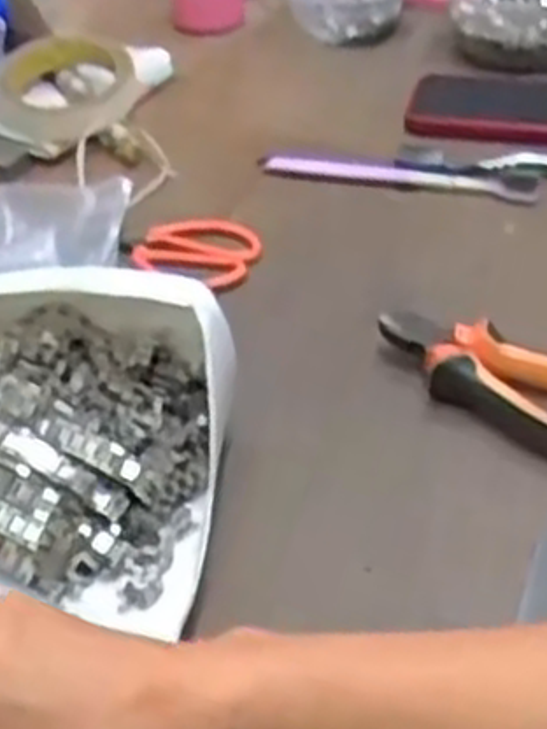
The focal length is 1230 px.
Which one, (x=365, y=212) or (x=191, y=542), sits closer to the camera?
(x=191, y=542)

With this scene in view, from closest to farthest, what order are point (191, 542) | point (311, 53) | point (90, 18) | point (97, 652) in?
point (97, 652) < point (191, 542) < point (311, 53) < point (90, 18)

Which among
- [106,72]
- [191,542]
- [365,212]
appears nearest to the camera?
[191,542]

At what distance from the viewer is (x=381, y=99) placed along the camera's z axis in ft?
3.016

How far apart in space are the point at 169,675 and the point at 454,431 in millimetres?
249

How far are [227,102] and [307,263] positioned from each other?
0.745 feet

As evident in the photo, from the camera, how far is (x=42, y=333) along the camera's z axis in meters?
0.587

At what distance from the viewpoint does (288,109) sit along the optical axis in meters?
0.915

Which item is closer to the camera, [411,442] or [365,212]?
[411,442]

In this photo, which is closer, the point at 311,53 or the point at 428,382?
the point at 428,382

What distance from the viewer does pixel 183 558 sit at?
1.764 feet

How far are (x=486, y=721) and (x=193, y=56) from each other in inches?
27.02

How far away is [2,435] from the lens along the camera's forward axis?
21.62 inches

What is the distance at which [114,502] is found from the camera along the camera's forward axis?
21.23 inches

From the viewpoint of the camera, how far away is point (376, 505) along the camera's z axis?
0.572m

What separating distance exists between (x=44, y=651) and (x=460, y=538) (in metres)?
0.215

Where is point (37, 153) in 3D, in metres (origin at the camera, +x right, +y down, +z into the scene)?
(-0.164, -0.147, 0.849)

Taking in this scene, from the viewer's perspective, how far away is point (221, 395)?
57.4cm

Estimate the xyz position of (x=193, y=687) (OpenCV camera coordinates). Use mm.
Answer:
(-25, 102, 401)

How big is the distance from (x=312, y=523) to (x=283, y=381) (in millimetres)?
112

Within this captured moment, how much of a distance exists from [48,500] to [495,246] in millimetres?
331

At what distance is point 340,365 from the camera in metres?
0.664

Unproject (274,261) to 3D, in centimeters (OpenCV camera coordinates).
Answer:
(0.1, -6.2, 74.1)
